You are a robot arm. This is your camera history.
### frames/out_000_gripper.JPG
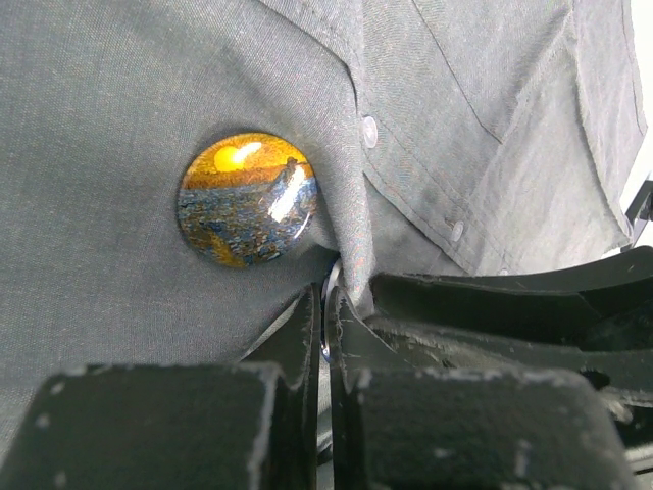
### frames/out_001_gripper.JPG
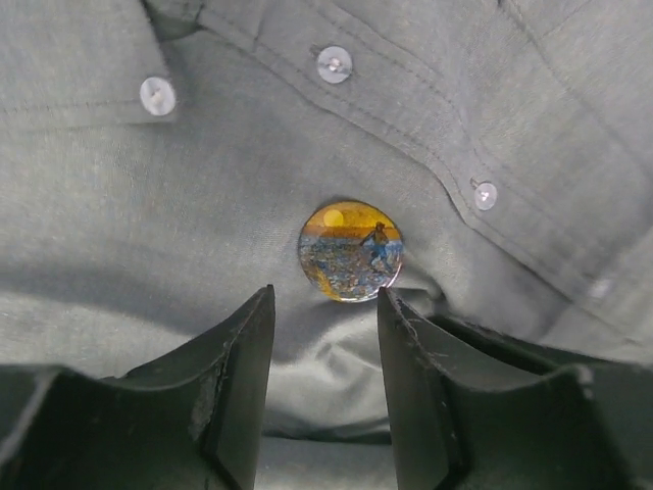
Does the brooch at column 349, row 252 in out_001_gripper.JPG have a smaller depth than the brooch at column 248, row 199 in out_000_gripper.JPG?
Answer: No
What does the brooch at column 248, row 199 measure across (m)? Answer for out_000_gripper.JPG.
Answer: Roughly 0.037 m
